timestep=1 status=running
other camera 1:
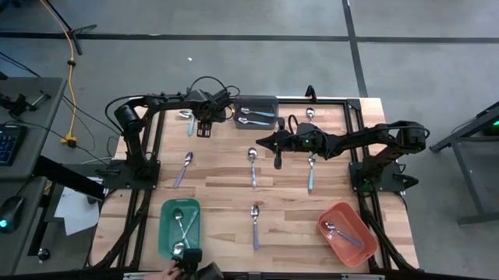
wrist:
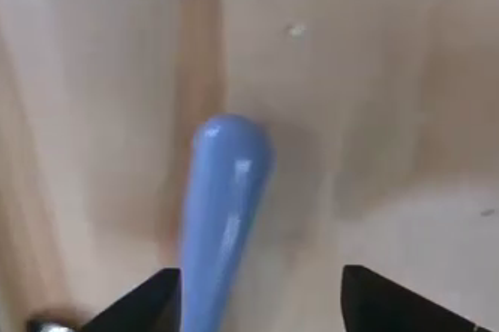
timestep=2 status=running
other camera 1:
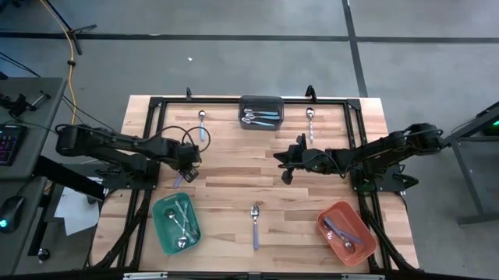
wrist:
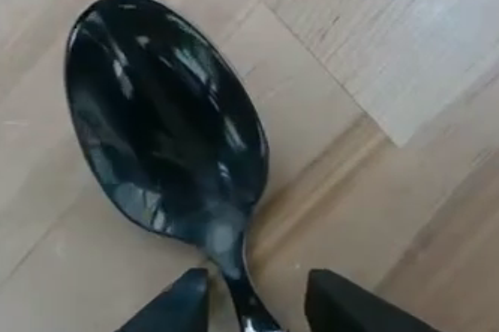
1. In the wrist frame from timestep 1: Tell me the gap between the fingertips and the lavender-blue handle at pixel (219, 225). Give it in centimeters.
1.9 centimeters
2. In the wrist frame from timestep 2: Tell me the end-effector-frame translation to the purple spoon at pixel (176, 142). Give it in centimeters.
Left 1.8 centimeters; up 3.7 centimeters; back 1.2 centimeters
